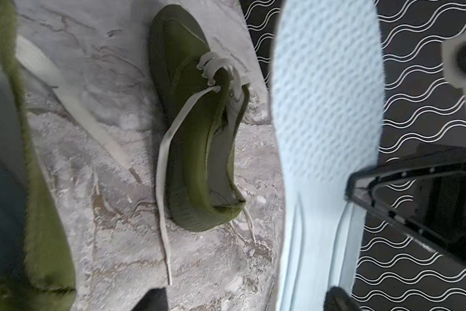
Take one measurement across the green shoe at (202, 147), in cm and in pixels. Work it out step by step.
True size ≈ 25.2 cm
Opposite edges: (196, 21), (207, 229)
Apparent size = sqrt((207 - 196)^2 + (229 - 21)^2) = 208 px
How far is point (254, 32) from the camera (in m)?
0.69
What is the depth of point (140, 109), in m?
0.28
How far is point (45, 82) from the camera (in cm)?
20.3
